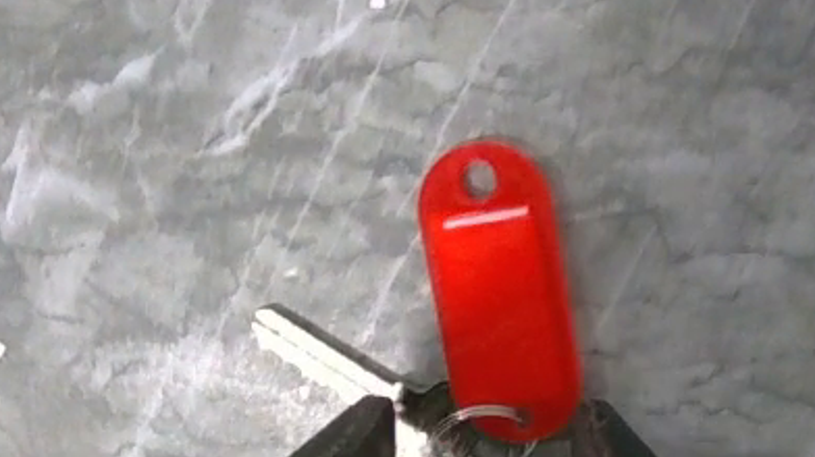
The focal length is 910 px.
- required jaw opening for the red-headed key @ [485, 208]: 2.1 centimetres.
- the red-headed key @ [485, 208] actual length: 4.9 centimetres.
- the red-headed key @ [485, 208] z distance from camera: 14.0 centimetres.
